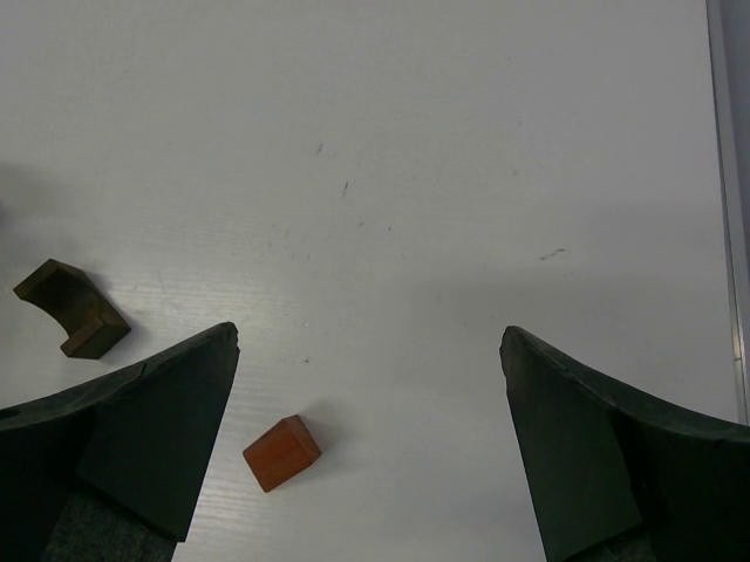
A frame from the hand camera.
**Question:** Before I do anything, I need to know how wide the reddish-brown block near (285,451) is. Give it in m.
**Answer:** 0.029

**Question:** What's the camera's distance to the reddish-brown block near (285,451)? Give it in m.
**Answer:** 0.259

